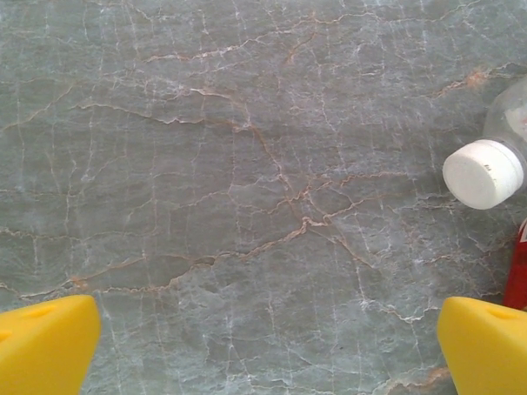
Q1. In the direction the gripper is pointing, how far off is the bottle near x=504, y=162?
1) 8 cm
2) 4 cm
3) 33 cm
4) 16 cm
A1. 1) 8 cm

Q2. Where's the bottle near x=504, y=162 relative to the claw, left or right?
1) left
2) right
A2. 2) right

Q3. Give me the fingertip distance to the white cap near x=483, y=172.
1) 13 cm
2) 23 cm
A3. 1) 13 cm

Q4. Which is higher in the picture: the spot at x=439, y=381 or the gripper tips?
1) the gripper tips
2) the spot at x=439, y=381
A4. 1) the gripper tips

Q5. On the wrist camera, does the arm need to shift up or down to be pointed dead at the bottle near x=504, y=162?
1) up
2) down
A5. 1) up

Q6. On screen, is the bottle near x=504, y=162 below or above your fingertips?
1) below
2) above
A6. 2) above

